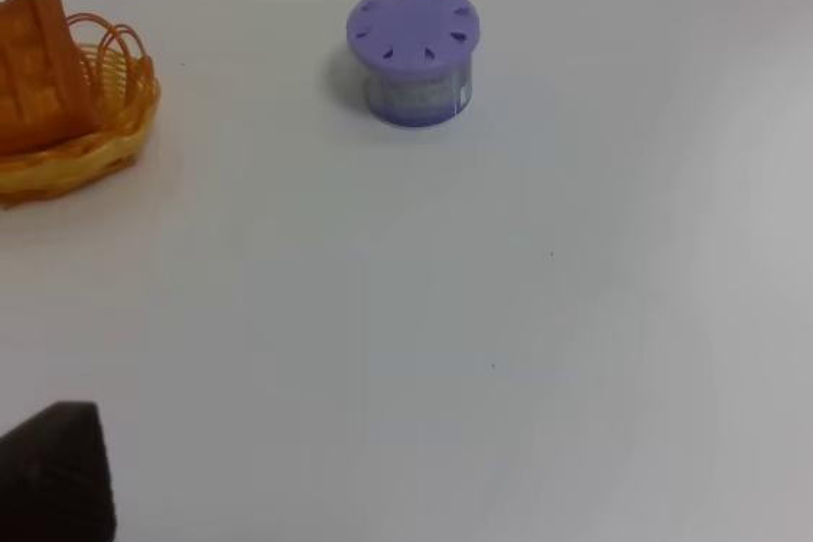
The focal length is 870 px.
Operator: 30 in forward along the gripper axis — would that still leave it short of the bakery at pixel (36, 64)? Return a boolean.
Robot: false
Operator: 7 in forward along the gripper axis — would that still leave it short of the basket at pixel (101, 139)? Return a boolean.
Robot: true
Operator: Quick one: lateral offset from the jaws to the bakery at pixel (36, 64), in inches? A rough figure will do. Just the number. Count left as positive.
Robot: +9
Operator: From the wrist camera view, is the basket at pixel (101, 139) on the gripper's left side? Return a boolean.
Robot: true
